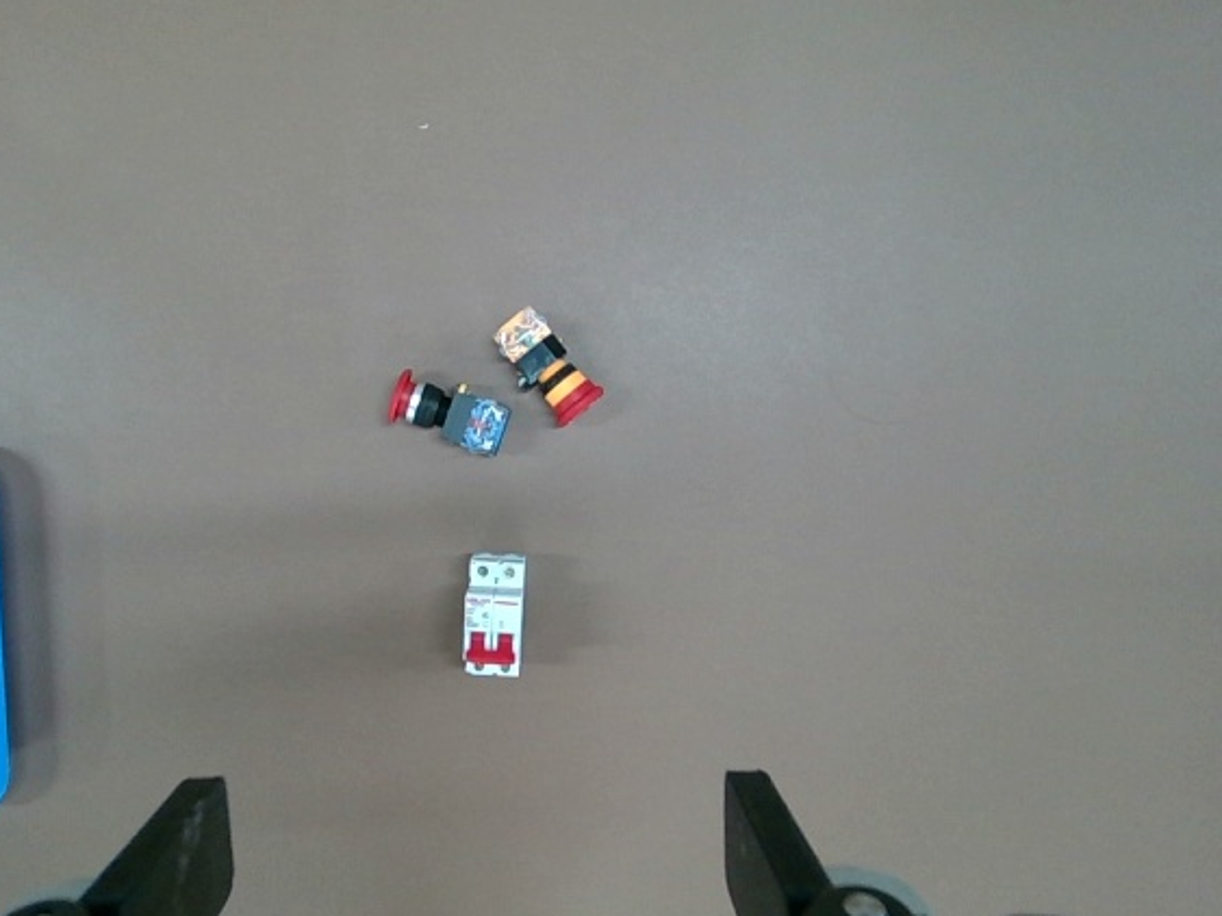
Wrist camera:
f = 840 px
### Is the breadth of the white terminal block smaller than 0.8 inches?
no

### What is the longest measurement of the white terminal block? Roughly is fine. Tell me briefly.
3 inches end to end.

